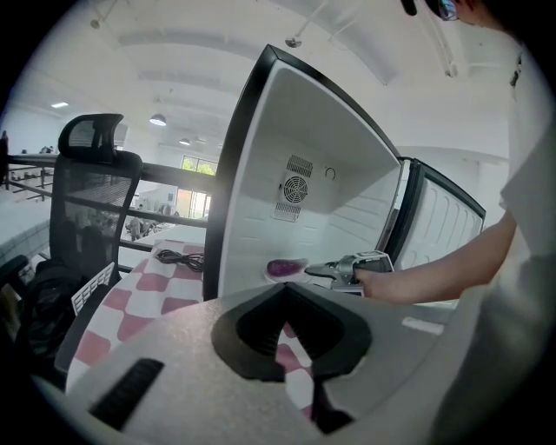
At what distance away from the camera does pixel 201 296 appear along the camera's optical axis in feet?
0.95

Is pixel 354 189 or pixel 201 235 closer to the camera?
pixel 354 189

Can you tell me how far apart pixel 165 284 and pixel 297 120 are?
517 mm

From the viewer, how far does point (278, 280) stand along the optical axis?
352mm

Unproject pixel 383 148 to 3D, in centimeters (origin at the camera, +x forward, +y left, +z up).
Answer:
(23.4, -23.8, 17.0)

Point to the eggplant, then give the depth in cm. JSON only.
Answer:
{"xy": [286, 267], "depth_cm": 35.9}

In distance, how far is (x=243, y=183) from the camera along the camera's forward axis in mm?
347

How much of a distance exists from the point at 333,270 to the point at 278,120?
351 mm

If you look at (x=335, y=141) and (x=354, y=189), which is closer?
(x=335, y=141)

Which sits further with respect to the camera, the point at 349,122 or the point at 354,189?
the point at 354,189

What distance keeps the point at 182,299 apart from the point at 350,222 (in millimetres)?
542

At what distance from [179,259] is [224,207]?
14.95 inches

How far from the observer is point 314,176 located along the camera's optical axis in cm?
42.8

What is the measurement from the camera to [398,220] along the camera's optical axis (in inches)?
11.04

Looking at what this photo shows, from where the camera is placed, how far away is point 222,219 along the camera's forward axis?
0.495 feet

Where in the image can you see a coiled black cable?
(179, 256)

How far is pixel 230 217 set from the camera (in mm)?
154

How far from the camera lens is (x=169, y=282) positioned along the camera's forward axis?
0.28m

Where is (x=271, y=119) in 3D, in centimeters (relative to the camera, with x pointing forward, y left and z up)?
(23.9, 1.9, 21.9)
